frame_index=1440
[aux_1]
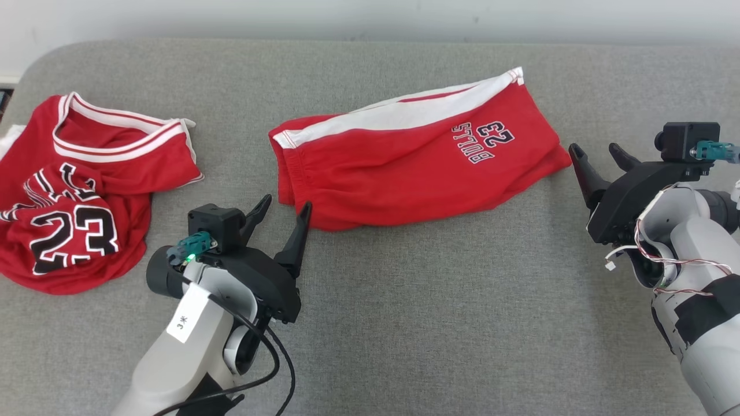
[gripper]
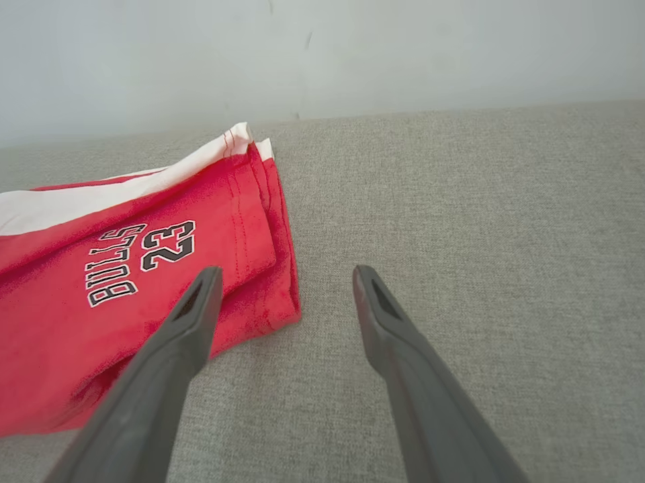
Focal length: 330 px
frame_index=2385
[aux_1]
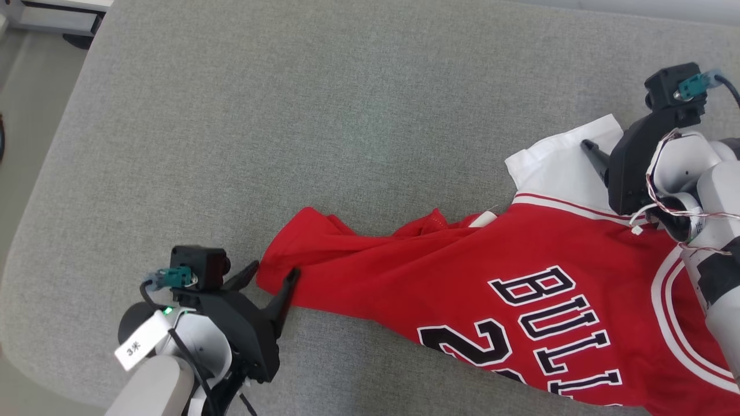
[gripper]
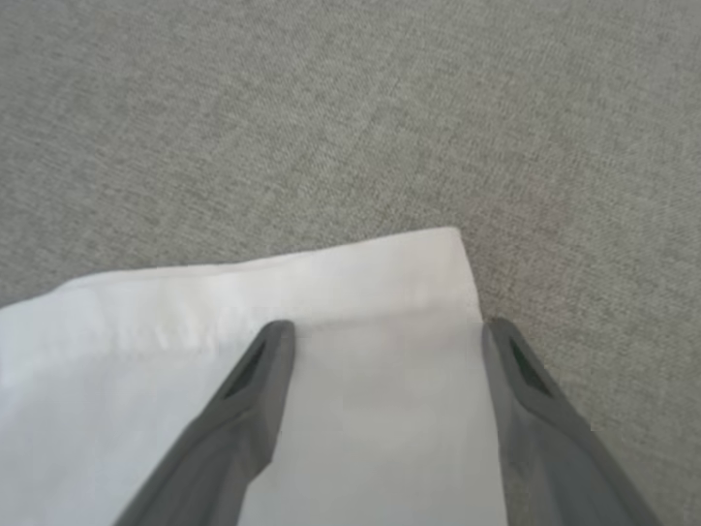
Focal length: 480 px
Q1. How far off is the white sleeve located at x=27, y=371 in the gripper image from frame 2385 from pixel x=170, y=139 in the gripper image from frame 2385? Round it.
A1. 6 centimeters

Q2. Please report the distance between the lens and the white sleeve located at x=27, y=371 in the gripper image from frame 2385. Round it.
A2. 10 centimeters

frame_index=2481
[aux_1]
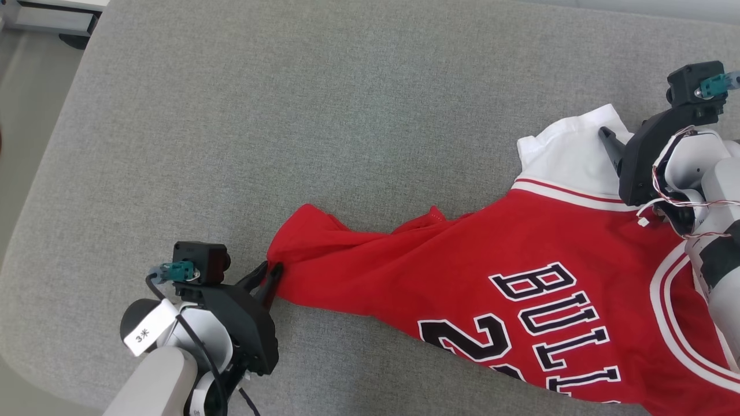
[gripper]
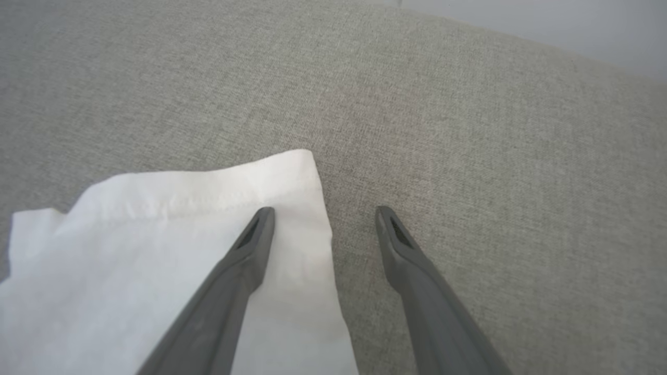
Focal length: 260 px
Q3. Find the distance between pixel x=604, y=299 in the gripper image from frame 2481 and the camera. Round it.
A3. 9 centimeters

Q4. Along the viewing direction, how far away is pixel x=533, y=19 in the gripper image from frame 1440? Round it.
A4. 30 centimeters

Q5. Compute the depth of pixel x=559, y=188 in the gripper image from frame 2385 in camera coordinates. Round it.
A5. 11 centimeters

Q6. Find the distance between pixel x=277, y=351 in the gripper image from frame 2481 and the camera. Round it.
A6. 8 centimeters

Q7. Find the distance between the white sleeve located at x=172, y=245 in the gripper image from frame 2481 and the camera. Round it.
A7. 9 centimeters

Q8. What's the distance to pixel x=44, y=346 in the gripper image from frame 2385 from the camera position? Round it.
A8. 11 centimeters

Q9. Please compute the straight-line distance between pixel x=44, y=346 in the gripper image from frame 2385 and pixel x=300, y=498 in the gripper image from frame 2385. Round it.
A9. 6 centimeters

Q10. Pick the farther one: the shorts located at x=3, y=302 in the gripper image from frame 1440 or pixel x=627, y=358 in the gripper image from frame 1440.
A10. the shorts located at x=3, y=302 in the gripper image from frame 1440

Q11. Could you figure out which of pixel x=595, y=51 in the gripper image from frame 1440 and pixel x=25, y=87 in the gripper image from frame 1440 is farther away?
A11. pixel x=25, y=87 in the gripper image from frame 1440

